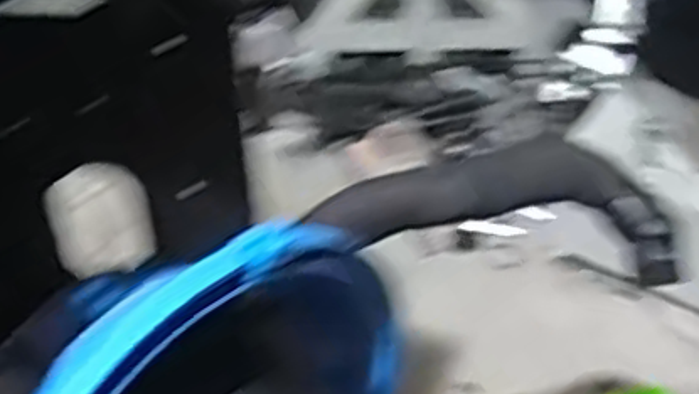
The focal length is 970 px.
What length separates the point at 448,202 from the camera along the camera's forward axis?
2.449 ft

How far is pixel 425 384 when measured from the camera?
1.337 m

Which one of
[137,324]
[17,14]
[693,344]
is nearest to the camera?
[137,324]

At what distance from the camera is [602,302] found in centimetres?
148.1

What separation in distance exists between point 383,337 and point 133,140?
0.905ft

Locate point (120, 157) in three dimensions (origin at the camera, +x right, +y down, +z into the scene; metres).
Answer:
(-0.182, -0.032, 0.776)

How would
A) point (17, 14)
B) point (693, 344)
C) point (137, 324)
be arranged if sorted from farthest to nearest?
point (693, 344) → point (17, 14) → point (137, 324)

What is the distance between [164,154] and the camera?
77.0cm

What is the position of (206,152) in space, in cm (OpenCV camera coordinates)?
(-11.2, -3.5, 76.0)

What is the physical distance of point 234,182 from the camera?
0.765m

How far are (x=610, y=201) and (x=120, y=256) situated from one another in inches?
16.04

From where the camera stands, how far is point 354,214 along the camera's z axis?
75.9 cm

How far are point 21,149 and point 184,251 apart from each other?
0.497ft

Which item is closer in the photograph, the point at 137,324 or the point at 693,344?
the point at 137,324

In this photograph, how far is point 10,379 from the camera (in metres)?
0.510

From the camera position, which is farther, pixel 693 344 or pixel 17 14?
pixel 693 344

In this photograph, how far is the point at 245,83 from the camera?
180.9 cm

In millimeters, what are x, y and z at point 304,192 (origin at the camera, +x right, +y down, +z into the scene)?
(-84, -9, 1816)

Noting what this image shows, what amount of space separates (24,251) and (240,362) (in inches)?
12.98

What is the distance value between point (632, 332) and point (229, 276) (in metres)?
1.118

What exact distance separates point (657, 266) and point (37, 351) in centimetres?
49.2

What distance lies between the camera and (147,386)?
0.549 meters
